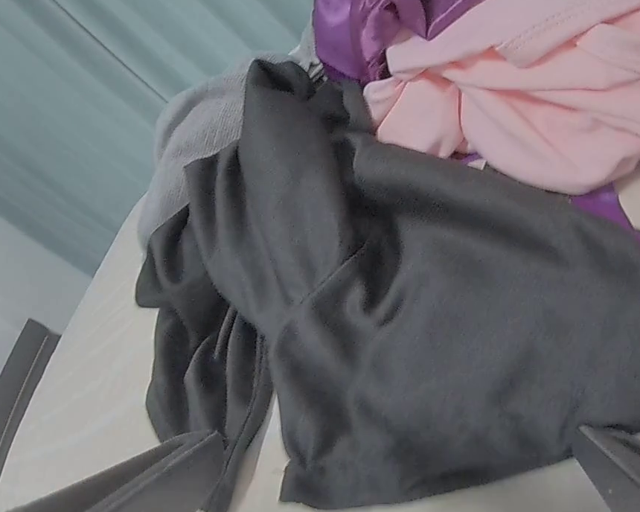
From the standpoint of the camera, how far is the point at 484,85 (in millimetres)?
142

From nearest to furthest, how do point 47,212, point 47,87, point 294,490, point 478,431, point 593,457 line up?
1. point 593,457
2. point 478,431
3. point 294,490
4. point 47,87
5. point 47,212

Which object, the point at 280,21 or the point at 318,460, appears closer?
the point at 318,460

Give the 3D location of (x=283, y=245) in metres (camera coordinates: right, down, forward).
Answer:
(-0.018, -0.005, 0.190)

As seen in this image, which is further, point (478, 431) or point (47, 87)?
point (47, 87)

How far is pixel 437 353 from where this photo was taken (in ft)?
0.433

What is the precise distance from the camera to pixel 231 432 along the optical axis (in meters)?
0.195

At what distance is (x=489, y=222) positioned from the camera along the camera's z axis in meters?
0.138

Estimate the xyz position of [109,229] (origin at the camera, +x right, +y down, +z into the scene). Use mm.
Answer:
(-1269, -150, 2209)

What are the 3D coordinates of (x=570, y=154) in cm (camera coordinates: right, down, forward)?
(9.0, -3.7, 11.9)

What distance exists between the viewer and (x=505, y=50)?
12.4 centimetres

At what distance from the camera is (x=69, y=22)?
1.318 m

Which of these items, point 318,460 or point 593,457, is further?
point 318,460

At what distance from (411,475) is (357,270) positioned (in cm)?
8.7

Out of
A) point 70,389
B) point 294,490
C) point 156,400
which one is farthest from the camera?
point 70,389

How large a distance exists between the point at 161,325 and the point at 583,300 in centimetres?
27.5

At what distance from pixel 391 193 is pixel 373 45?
8.4 centimetres

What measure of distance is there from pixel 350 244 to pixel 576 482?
12.5cm

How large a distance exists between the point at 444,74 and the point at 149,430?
0.319 m

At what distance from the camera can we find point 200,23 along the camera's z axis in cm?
130.6

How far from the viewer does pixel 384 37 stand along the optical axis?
0.580 feet

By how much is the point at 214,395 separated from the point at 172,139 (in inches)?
9.47

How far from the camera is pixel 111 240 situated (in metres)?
2.282
